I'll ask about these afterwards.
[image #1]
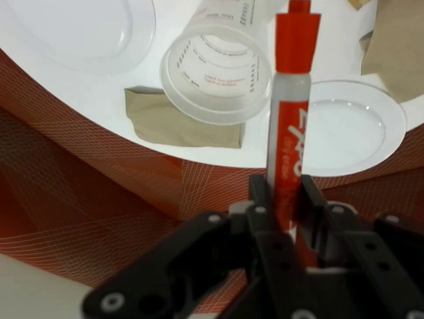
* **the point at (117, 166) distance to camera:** 113.9 cm
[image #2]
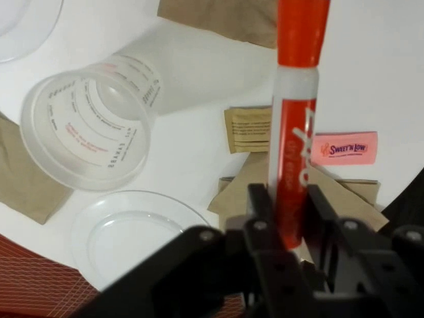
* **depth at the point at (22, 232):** 47.7 cm
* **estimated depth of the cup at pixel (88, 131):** 33.5 cm
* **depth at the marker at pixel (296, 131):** 14.3 cm
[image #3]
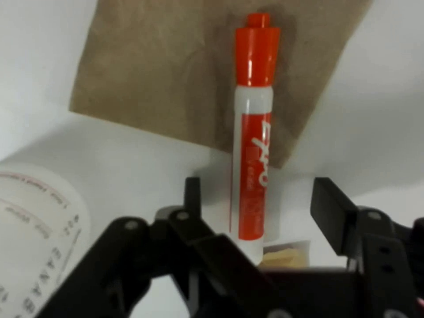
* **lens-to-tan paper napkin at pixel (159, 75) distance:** 14.1 cm
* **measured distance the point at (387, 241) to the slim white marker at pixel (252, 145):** 6.4 cm
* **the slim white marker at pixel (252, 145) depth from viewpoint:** 14.6 cm
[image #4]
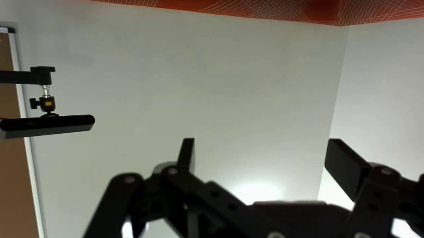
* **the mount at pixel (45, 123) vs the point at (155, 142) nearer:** the mount at pixel (45, 123)
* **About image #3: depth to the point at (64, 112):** 14.7 cm
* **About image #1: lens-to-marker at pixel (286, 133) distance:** 14.2 cm
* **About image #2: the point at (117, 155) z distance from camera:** 32.8 cm
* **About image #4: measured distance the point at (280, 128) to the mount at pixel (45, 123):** 115.2 cm
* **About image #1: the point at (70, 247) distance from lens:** 107.3 cm
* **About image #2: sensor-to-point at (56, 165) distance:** 29.3 cm
